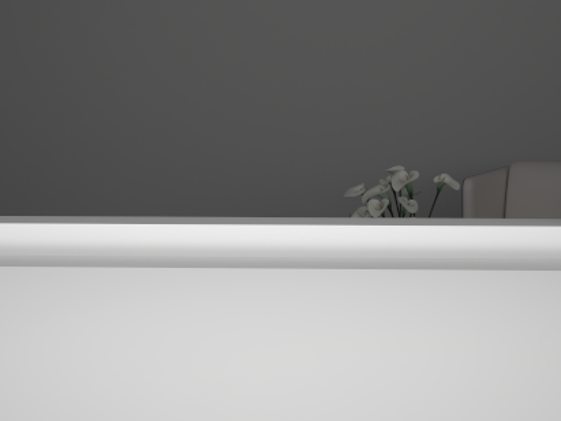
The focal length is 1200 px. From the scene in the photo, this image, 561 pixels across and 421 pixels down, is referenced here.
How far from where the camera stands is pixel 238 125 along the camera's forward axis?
7.91 m

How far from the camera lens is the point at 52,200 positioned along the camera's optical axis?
7.99 m

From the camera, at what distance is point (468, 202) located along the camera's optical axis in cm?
606

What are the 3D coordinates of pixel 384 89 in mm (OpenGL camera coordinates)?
(680, 790, -7869)

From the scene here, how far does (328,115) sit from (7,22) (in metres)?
2.22

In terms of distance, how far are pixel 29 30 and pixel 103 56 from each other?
20.7 inches

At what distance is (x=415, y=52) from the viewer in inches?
308

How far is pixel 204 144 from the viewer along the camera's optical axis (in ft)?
26.0

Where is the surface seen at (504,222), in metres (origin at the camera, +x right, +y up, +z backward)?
(0.42, -0.02, -2.30)

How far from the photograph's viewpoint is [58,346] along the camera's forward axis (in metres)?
2.61

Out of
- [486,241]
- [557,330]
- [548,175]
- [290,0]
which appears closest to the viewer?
[486,241]

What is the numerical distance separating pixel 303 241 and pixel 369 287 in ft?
1.22

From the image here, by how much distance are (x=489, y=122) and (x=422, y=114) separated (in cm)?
44

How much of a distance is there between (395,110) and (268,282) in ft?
17.8

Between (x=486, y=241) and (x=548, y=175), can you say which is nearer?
(x=486, y=241)

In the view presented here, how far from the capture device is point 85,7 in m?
7.84

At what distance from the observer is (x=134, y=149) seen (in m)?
7.94

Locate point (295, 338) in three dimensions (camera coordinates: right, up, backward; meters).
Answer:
(0.03, -0.27, -2.60)

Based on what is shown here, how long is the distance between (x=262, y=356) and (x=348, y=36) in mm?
5445

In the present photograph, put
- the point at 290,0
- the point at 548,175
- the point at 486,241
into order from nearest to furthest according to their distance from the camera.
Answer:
the point at 486,241
the point at 548,175
the point at 290,0

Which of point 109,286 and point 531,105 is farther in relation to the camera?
point 531,105

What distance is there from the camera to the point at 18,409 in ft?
8.62

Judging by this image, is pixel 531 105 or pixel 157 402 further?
pixel 531 105
